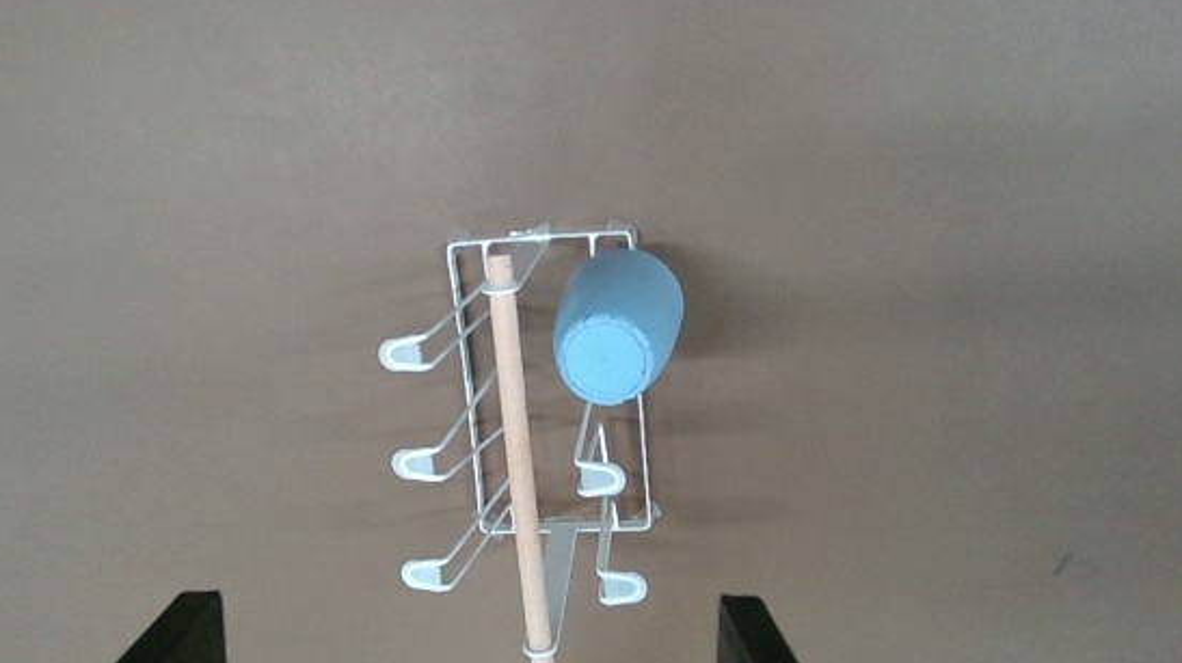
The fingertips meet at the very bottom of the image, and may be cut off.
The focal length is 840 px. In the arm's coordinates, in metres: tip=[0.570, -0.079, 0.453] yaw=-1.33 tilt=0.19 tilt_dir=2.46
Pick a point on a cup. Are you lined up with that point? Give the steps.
Cup: at (616, 327)
Where the gripper would land: (585, 334)
Offset right in the image: about 0.017 m
Offset up in the image: about 0.005 m
Image right, in the arm's axes = (cos(yaw), sin(yaw)) = (cos(-1.33), sin(-1.33)) = (0.238, -0.971)
Image up, in the arm's axes = (-sin(yaw), cos(yaw)) = (0.971, 0.238)
Move = offset right * image right + offset up * image up = 0.017 * (0.238, -0.971) + 0.005 * (0.971, 0.238) = (0.009, -0.015) m
Target = tip + move = (0.570, -0.079) + (0.009, -0.015) = (0.579, -0.094) m
Length of the move = sqrt(0.009^2 + (-0.015)^2) = 0.017 m
Lined up (within 0.02 m)? 0.017 < 0.02, so yes
